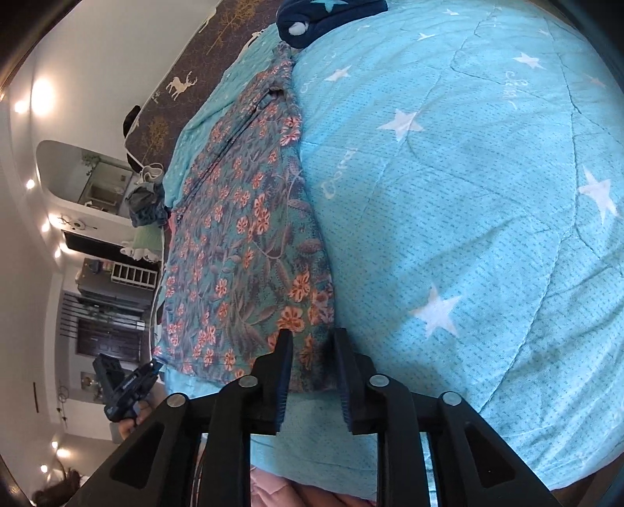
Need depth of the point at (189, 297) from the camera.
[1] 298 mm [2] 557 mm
1
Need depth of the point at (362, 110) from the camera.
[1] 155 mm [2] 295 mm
1
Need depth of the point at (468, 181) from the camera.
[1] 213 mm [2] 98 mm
2
